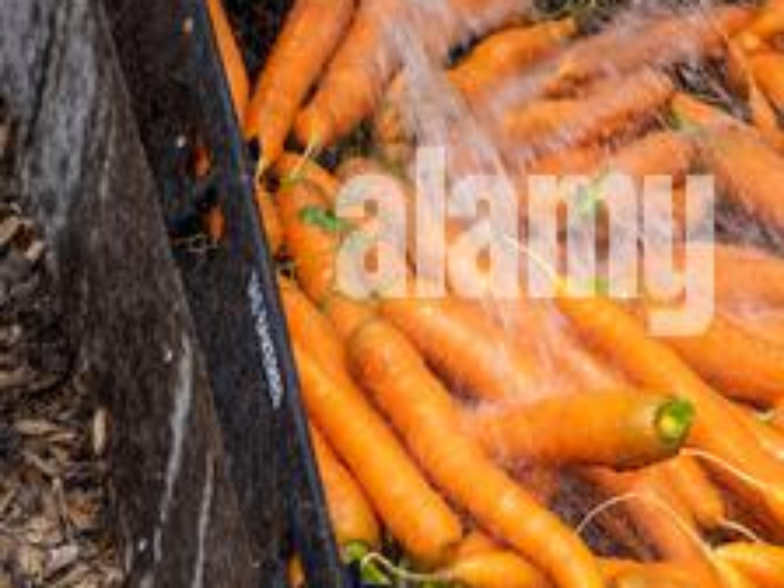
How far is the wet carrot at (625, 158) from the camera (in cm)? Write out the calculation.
Edges: (541, 160), (693, 159)
Actual size: about 23.6 cm
Size in pixels = sqrt((693 - 541)^2 + (160 - 159)^2) = 152 px
Focal length: about 2740 px
Depth = focal length * actual size / size in pixels = 2740 * 23.6 / 152 = 425.4 cm
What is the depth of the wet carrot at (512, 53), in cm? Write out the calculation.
Edges: (451, 82), (572, 19)
Actual size: about 21.7 cm
Size in pixels = sqrt((572 - 451)^2 + (82 - 19)^2) = 136 px
Depth = focal length * actual size / size in pixels = 2740 * 21.7 / 136 = 437.2 cm
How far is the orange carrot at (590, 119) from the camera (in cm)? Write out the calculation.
Edges: (507, 141), (674, 90)
Actual size: about 27.3 cm
Size in pixels = sqrt((674 - 507)^2 + (141 - 90)^2) = 175 px
Depth = focal length * actual size / size in pixels = 2740 * 27.3 / 175 = 427.4 cm
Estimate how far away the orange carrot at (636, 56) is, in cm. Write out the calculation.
Edges: (550, 71), (745, 25)
Actual size: about 32.7 cm
Size in pixels = sqrt((745 - 550)^2 + (71 - 25)^2) = 200 px
Depth = focal length * actual size / size in pixels = 2740 * 32.7 / 200 = 448.0 cm
